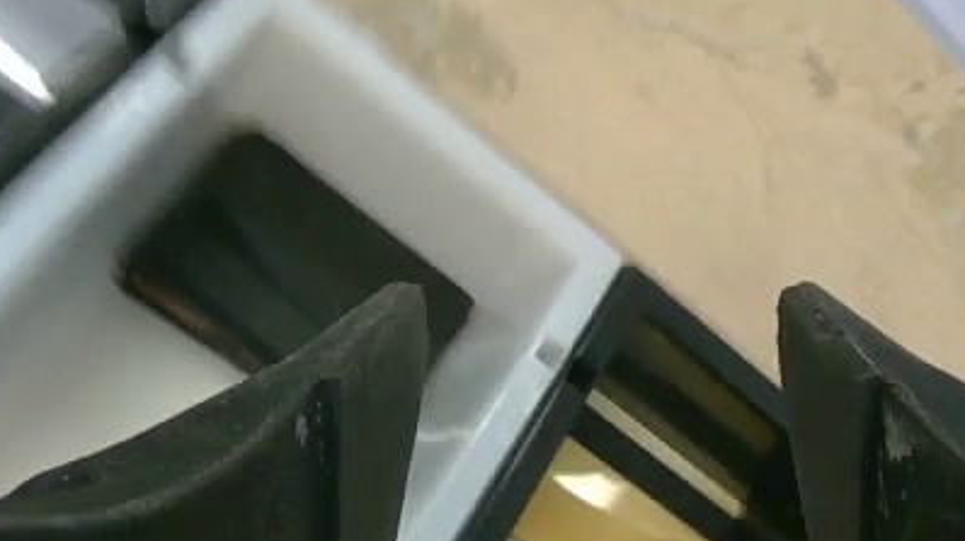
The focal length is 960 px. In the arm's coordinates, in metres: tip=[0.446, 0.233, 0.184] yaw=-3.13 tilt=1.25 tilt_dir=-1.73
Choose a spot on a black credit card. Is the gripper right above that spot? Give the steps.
Black credit card: pixel (260, 255)
Going straight down, the gripper lands at: (368, 404)
Offset right in the picture ≈ -0.037 m
Offset up in the picture ≈ 0.037 m
Picture right, in the arm's axes = (cos(yaw), sin(yaw)) = (cos(-3.13), sin(-3.13)) = (-1.000, -0.012)
Picture up, in the arm's axes = (-sin(yaw), cos(yaw)) = (0.012, -1.000)
Move = offset right × picture right + offset up × picture up = -0.037 × (-1.000, -0.012) + 0.037 × (0.012, -1.000) = (0.037, -0.037) m
New position = tip + move = (0.446, 0.233) + (0.037, -0.037) = (0.483, 0.196) m
Distance to move = √(0.037² + (-0.037)²) = 0.052 m
Lined up (within 0.02 m)? 0.052 ≥ 0.02, so no
